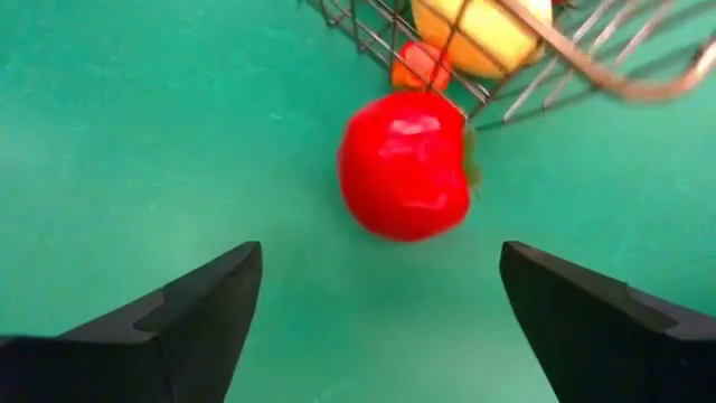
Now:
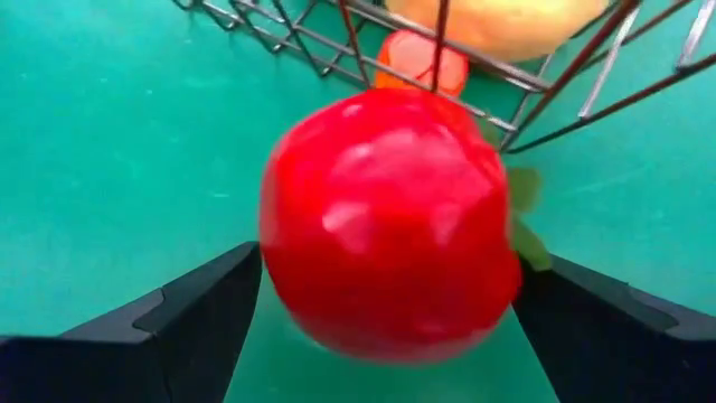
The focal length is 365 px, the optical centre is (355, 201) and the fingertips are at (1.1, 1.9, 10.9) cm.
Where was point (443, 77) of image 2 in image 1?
[436, 79]
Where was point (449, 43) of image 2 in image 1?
[443, 65]
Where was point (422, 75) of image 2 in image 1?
[425, 73]
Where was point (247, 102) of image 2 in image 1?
[303, 55]
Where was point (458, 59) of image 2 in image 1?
[446, 69]
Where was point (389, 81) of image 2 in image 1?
[404, 70]
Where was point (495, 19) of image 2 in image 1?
[473, 51]
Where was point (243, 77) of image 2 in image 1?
[303, 37]
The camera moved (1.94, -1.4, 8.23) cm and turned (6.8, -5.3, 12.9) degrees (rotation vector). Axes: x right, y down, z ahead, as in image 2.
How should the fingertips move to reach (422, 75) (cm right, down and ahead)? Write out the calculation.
Same point in image 1: (425, 73)
Lens distortion: small
With the camera's turn undone = (425, 73) rotated by (-6.8, 5.3, -12.9) degrees = (432, 102)
Shift in y = 102 − 75 = 27 px
Pixels from centre = 102 − 201 = -99 px
Depth = (focal length × move down − pixels from centre × move ahead) ÷ shift = (365 × (-1.4) − (-99) × 8.23) ÷ 27 = (-511 − (-814.77)) ÷ 27 = 303.77 ÷ 27 = 11.3 cm
Right of the camera = (x − centre x) × depth ÷ focal length = (422 − 355) × 11.3 ÷ 365 = 2.1 cm
Down from the camera = (y − centre y) × depth ÷ focal length = (75 − 201) × 11.3 ÷ 365 = -3.9 cm
Offset = (right, down, depth) − fingertips = (2.1, -3.9, 11.3) − (1.1, 1.9, 10.9) = (1.0, -5.8, 0.4) cm
Between the fingers? no
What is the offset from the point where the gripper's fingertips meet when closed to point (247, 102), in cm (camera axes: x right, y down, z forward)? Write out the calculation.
Same point in image 1: (303, 55)
Lens distortion: small
With the camera's turn undone = (303, 55) rotated by (-6.8, 5.3, -12.9) degrees = (313, 115)
Shift in x = 313 − 247 = 66 px
Pixels from centre = 313 − 355 = -42 px
Depth = (focal length × move right − pixels from centre × move ahead) ÷ shift = (365 × 1.94 − (-42) × 8.23) ÷ 66 = (708.1 − (-345.66)) ÷ 66 = 1053.76 ÷ 66 = 16.0 cm
Right of the camera = (x − centre x) × depth ÷ focal length = (247 − 355) × 16.0 ÷ 365 = -4.7 cm
Down from the camera = (y − centre y) × depth ÷ focal length = (102 − 201) × 16.0 ÷ 365 = -4.3 cm
Offset = (right, down, depth) − fingertips = (-4.7, -4.3, 16.0) − (1.1, 1.9, 10.9) = (-5.8, -6.2, 5.1) cm
Between the fingers? no
